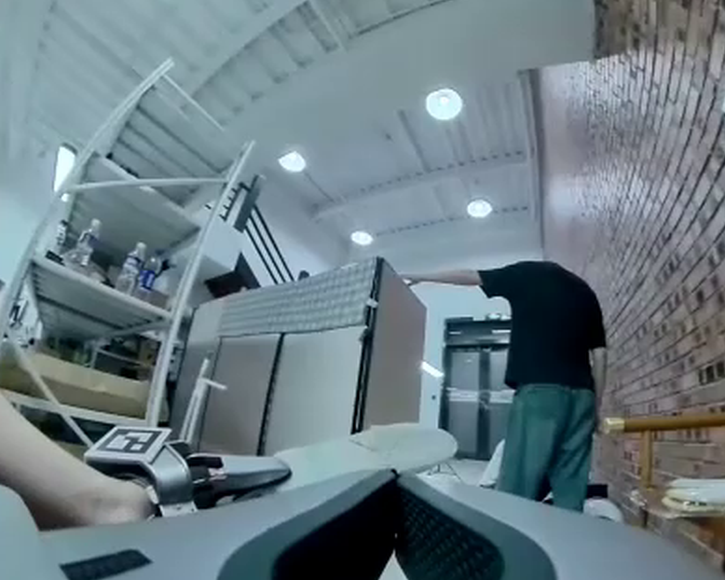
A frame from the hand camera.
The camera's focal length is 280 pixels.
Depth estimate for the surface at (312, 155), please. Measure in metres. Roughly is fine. Its depth is about 5.9 metres.
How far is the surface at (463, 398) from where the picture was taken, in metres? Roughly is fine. I'd say 5.3 metres.
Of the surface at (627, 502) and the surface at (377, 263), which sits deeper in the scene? The surface at (377, 263) lies farther out.
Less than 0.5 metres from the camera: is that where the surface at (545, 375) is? no
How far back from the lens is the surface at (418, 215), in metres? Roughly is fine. Somewhere near 7.0 metres.
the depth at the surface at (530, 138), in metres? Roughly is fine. That's 4.1 metres.
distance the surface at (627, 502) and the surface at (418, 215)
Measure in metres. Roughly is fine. The distance is about 6.9 metres.
